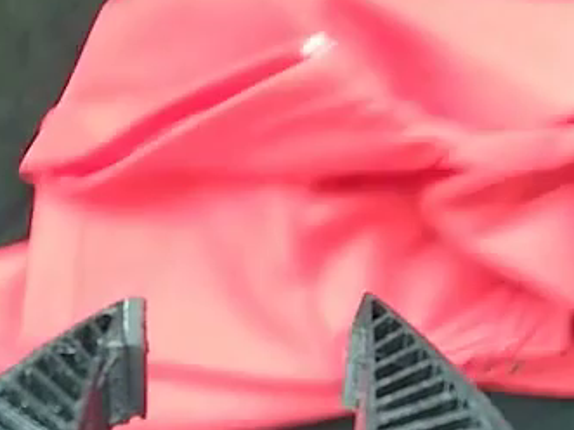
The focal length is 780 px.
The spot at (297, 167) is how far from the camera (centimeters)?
Maybe 25.8 centimeters.
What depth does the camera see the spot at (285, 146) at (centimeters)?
It's 25.3 centimeters away.
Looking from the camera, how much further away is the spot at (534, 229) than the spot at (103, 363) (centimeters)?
Approximately 12.8 centimeters.
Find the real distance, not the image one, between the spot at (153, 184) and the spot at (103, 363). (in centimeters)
About 15.0 centimeters apart.
